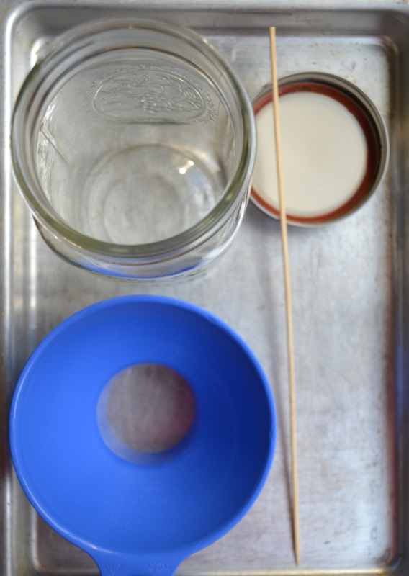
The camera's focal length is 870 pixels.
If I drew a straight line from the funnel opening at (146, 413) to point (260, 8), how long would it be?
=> around 0.197 m
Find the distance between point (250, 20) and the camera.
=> around 0.406 m
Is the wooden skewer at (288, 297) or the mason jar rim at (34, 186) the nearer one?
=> the mason jar rim
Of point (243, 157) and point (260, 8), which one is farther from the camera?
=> point (260, 8)
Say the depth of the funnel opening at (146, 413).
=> around 0.414 m
